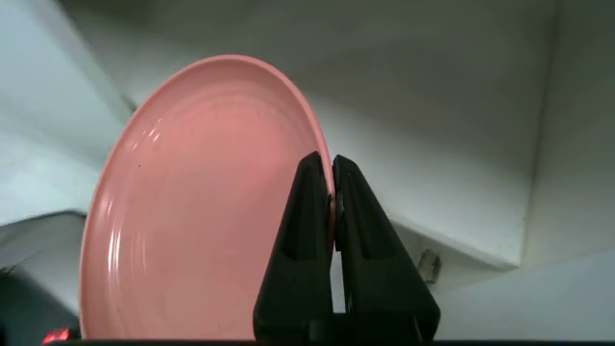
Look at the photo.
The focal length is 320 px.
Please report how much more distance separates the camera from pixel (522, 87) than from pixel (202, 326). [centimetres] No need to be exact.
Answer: 15
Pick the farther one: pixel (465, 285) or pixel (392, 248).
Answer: pixel (465, 285)
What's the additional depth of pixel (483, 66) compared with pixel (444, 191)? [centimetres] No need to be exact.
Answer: 5
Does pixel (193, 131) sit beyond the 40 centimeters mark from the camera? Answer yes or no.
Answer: No.
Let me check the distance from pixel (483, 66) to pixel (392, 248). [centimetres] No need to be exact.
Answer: 30
